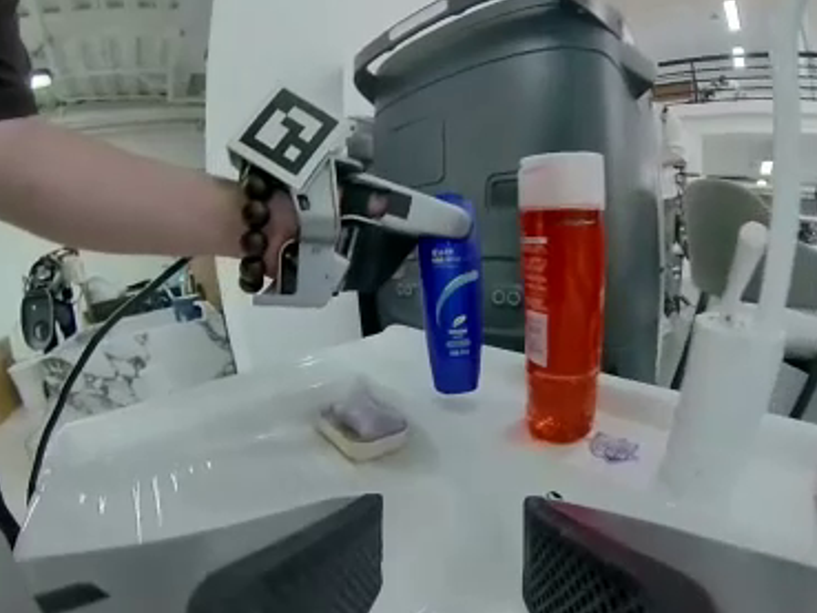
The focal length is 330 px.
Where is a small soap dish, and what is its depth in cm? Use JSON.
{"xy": [364, 423], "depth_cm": 33.9}
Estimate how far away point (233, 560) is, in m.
0.06
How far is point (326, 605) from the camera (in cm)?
7.6
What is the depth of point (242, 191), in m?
0.21
